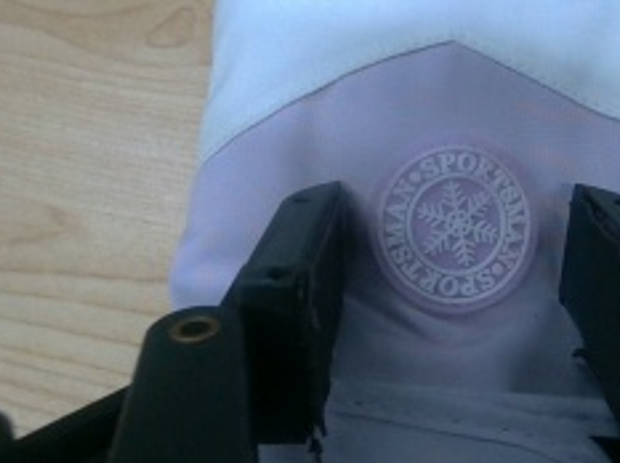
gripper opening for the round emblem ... 2.4 centimetres.
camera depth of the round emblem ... 9.1 centimetres.
